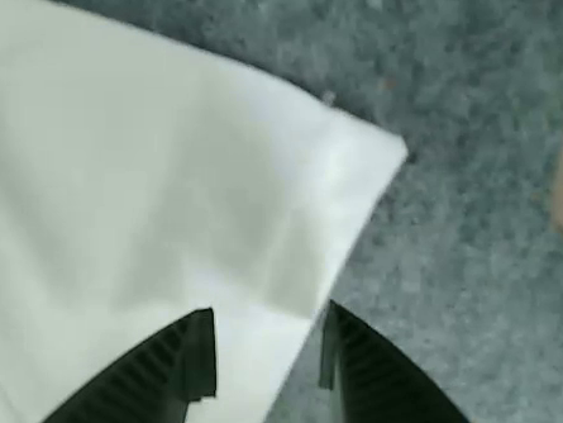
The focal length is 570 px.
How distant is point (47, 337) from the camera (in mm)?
136

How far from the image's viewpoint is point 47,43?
0.350 feet

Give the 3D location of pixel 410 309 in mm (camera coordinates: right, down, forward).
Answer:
(32, 24, 142)

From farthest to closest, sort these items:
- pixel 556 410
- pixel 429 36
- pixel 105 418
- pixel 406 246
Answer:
pixel 556 410 > pixel 406 246 > pixel 429 36 > pixel 105 418

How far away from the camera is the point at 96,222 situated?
0.406ft

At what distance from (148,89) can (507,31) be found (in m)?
0.071

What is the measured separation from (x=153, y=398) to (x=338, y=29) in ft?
0.250

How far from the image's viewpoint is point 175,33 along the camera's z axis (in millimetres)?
109

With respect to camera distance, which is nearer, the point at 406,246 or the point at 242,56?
the point at 242,56

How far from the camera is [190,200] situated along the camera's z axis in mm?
124

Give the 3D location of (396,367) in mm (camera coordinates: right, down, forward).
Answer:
(21, 28, 104)

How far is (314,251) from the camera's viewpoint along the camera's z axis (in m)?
0.132

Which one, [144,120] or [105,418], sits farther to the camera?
[144,120]

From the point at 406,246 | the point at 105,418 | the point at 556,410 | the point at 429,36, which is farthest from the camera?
the point at 556,410

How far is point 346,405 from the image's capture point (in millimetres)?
94

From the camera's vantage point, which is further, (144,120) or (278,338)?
(278,338)

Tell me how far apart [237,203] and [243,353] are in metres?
0.042

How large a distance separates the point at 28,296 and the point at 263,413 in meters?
0.068

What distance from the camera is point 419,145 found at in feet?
0.404

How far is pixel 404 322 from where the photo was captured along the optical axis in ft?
0.473

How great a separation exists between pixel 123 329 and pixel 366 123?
0.075m

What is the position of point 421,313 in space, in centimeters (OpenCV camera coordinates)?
(3.5, 2.5, 14.3)
